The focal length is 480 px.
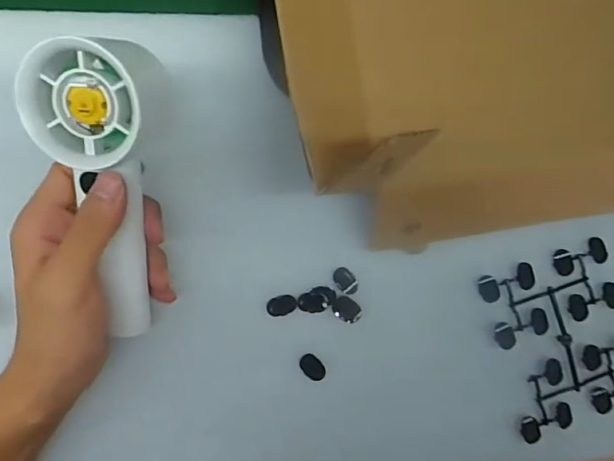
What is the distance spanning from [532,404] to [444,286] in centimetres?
10.5

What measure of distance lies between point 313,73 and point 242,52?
0.065 meters

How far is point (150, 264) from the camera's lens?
0.889 feet

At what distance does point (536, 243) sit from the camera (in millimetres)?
355

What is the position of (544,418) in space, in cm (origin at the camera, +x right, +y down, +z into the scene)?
(16.8, 13.3, 34.5)

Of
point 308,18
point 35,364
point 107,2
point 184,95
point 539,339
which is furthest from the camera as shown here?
point 107,2

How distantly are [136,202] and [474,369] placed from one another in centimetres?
25.5

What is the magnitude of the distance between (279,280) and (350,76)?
13.4cm

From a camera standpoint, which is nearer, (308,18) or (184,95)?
(308,18)

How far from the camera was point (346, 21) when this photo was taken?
11.42 inches

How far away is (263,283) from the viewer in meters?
0.318

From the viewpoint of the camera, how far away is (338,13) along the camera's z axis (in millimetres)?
287

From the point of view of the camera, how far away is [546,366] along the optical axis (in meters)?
0.345

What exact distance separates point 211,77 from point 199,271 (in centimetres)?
12.4

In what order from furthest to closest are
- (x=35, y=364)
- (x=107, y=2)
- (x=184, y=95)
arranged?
(x=107, y=2) → (x=184, y=95) → (x=35, y=364)

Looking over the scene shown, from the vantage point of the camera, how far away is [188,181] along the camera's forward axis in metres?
0.315

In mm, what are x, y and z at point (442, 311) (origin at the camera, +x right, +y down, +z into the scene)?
(95, 58, 344)

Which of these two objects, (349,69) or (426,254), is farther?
(426,254)

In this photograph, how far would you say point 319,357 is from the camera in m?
0.322

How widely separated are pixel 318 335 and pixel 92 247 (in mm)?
160

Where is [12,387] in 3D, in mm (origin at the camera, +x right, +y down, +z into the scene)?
(-144, 77, 228)

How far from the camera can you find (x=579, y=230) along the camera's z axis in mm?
359

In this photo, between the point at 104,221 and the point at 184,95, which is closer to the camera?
the point at 104,221
